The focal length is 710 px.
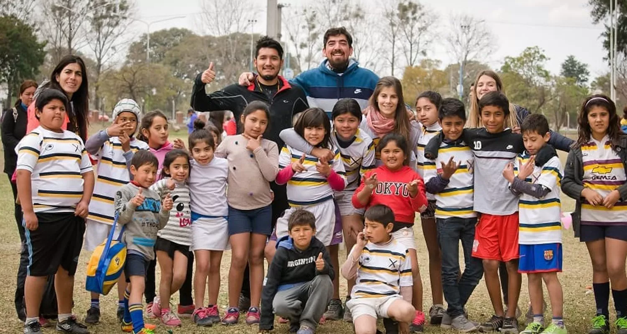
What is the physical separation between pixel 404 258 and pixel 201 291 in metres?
1.59

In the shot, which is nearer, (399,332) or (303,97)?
(399,332)

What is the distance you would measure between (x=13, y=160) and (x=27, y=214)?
2806 millimetres

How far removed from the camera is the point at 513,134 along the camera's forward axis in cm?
529

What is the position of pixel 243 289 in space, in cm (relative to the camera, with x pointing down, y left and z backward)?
(105, 60, -611)

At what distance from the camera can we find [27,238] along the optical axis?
4.88m

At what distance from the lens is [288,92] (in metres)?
5.92

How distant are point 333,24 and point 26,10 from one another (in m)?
17.1

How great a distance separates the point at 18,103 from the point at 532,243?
544 cm

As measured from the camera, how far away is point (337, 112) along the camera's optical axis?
5504mm

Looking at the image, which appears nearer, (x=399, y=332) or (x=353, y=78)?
(x=399, y=332)

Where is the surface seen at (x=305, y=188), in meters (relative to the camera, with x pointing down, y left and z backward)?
(0.17, 0.06, -5.46)

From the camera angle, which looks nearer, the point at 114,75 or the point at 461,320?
the point at 461,320

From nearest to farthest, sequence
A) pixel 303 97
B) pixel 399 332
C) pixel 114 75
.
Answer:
pixel 399 332 → pixel 303 97 → pixel 114 75

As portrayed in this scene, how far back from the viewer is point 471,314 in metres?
6.03

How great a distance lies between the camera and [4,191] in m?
14.3

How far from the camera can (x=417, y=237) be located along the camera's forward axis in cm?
1042

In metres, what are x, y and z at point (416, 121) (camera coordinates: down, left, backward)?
(-0.38, -0.85, -5.87)

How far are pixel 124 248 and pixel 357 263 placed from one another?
5.31 ft

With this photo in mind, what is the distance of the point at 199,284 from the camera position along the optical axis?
545cm

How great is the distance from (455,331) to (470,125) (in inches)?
62.8

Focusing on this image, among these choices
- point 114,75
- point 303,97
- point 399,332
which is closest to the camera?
point 399,332

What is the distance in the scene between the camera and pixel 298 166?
5309 millimetres
